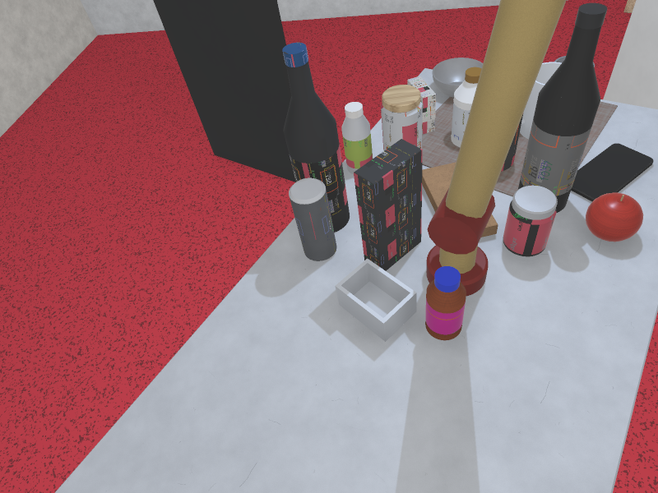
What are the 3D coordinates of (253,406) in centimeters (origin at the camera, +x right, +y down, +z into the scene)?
(-9.6, 20.5, 61.0)

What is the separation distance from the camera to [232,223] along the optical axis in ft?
6.76

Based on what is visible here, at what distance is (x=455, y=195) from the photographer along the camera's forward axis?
22.04 inches

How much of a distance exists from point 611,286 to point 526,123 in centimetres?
34.6

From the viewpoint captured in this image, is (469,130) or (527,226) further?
(527,226)

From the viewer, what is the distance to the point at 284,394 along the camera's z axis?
0.61 m

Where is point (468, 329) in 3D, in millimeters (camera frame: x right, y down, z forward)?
(187, 111, 640)

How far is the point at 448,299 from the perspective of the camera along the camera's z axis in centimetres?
57.2

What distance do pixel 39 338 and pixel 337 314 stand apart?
1.58 m

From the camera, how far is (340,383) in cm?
61.4

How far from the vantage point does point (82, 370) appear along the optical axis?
65.94 inches

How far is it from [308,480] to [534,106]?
0.69 m

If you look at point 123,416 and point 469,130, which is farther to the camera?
point 123,416

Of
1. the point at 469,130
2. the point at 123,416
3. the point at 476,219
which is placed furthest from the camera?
the point at 123,416

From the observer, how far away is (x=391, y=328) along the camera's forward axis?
636 millimetres

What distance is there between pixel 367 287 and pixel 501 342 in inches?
7.81

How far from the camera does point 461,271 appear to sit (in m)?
0.66
